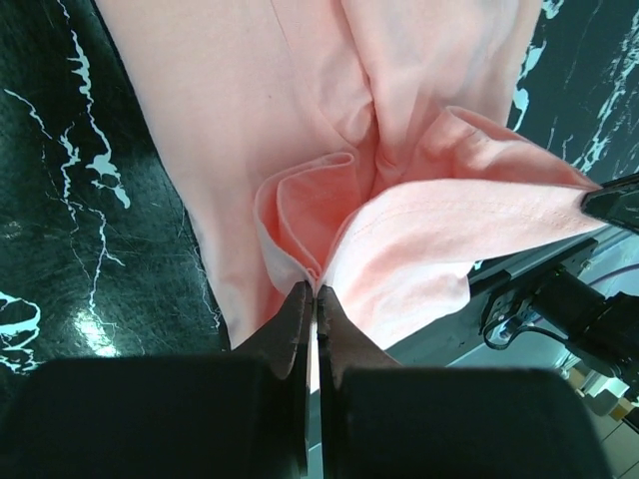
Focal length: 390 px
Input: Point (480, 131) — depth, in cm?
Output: 20 centimeters
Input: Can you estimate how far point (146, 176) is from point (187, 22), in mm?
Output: 64 millimeters
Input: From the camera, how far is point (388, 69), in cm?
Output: 18 centimeters
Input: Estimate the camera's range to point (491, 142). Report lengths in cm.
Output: 20 centimeters
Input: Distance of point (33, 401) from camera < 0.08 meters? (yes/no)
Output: Yes
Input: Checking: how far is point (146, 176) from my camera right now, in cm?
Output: 17 centimeters
